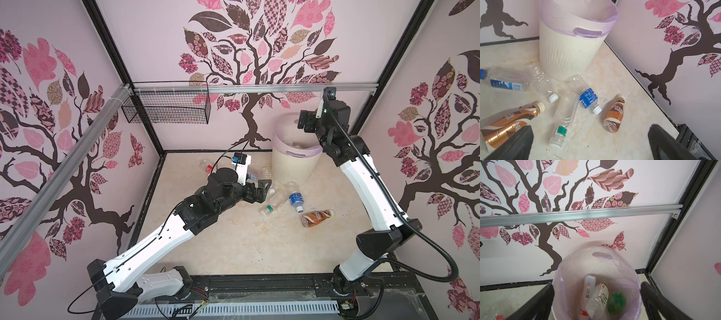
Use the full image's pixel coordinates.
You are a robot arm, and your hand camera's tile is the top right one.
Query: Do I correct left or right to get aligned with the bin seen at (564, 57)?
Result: left
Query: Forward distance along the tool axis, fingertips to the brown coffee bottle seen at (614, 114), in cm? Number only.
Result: 26.4
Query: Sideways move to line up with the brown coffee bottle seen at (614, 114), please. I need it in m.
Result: 0.093 to the right
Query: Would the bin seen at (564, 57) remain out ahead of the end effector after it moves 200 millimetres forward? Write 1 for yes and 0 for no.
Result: 1
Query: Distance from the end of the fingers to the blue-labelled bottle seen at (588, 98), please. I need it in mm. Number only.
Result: 373
